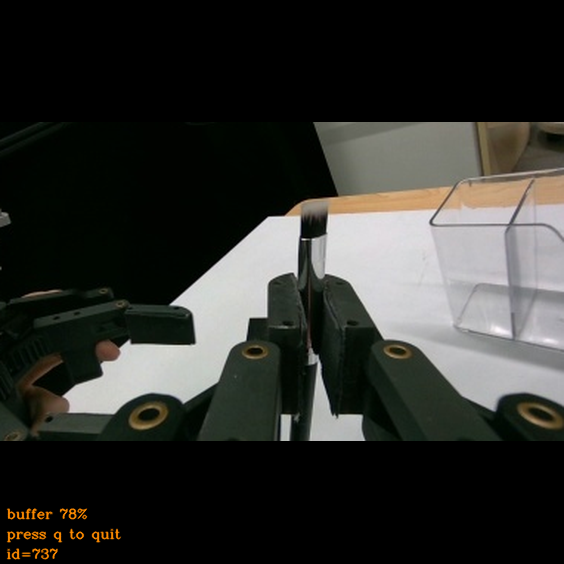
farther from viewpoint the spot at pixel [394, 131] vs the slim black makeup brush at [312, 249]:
the spot at pixel [394, 131]
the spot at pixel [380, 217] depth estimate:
452 mm
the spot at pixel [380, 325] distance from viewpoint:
296 mm
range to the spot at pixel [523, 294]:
198 mm
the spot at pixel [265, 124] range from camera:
1462 mm
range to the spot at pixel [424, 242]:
362 mm
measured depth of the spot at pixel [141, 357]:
434 mm
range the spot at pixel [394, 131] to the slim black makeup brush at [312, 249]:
1526 mm
